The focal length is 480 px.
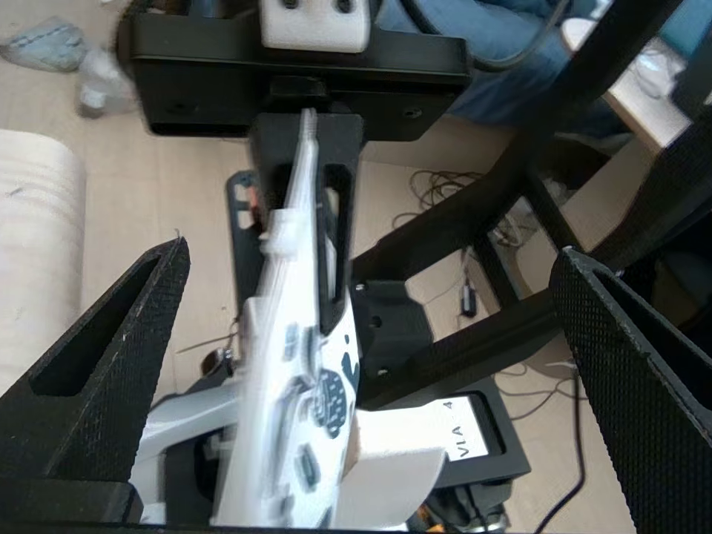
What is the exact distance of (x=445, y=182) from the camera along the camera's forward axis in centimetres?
195.7

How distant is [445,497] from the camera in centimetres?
48.3

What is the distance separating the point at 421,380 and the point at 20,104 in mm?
1591

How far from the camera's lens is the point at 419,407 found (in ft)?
0.939

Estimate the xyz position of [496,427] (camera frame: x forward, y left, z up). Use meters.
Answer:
(0.537, -0.155, -0.177)

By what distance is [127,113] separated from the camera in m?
1.526

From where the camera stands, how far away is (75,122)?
4.642 ft

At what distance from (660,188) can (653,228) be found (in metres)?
0.016

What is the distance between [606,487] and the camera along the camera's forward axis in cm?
138.7

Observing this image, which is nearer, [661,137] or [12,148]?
[12,148]

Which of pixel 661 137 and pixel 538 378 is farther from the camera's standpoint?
pixel 538 378

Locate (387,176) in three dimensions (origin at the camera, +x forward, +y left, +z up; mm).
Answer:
(1892, -123, 352)

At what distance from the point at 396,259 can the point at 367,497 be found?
0.154m

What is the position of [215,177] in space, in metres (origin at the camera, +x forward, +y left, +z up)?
(1.530, 0.447, 0.285)

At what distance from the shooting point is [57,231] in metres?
0.353

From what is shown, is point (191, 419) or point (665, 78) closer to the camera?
point (191, 419)

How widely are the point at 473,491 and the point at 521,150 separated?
379 millimetres

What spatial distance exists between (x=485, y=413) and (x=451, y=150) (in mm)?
1501

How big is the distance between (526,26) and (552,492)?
1.487 m

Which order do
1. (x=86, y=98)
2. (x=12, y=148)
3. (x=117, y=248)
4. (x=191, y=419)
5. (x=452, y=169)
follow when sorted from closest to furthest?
(x=12, y=148) < (x=191, y=419) < (x=117, y=248) < (x=86, y=98) < (x=452, y=169)

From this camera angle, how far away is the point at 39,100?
140.7 centimetres

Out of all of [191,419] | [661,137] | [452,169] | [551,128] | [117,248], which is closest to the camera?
[551,128]

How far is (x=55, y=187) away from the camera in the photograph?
14.71 inches
